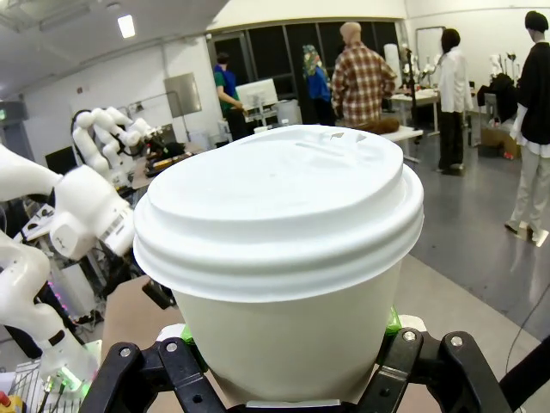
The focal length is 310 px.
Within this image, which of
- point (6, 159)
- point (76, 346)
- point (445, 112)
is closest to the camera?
point (6, 159)

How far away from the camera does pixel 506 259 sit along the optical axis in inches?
73.00

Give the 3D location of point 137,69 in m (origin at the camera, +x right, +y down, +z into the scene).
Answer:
(-2.675, -2.793, 5.259)

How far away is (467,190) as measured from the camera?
294.3cm

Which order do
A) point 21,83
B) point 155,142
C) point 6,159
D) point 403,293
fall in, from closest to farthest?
point 6,159 → point 403,293 → point 155,142 → point 21,83

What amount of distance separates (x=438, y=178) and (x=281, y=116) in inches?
101.52

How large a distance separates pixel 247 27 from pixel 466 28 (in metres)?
4.423

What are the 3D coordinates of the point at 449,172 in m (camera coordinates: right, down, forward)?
(2.144, -0.496, 3.414)

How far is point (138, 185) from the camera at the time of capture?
1.973 m

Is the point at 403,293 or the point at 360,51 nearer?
the point at 403,293

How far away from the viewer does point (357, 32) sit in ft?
7.192

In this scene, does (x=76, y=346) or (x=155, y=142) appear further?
(x=155, y=142)

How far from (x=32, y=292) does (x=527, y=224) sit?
3.064 m

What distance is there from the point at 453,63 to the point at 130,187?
353.6 cm

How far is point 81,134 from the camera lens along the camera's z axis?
177.0 centimetres

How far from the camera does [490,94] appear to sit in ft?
10.914

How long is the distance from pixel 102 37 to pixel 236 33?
2.775 m

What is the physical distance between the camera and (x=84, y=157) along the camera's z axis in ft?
6.066

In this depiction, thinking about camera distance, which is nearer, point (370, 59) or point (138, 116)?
point (370, 59)

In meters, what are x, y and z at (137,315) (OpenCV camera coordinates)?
(-0.371, 0.275, 0.761)

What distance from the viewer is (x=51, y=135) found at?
4.934 m

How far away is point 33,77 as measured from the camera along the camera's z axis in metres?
3.945

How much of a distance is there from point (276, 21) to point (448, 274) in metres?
5.819
